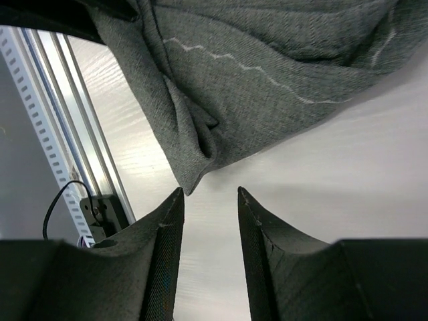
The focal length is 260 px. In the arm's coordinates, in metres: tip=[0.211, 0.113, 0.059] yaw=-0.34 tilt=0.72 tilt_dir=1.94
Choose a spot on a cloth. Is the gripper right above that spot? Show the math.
Cloth: at (190, 184)
Spot straight below the gripper: (246, 167)
Gap right in the image: about -0.029 m
Gap up in the image: about -0.007 m
Image right, in the arm's axes = (cos(yaw), sin(yaw)) = (cos(-0.34), sin(-0.34)) = (0.943, -0.333)
Image up, in the arm's axes = (-sin(yaw), cos(yaw)) = (0.333, 0.943)
Move = gap right * image right + gap up * image up = -0.029 * (0.943, -0.333) + (-0.007) * (0.333, 0.943) = (-0.030, 0.003) m
Goal = tip + move = (0.211, 0.113) + (-0.030, 0.003) = (0.181, 0.116) m
Distance to move = sqrt((-0.030)^2 + 0.003^2) = 0.030 m
Lined up (within 0.02 m)? 0.030 >= 0.02, so no
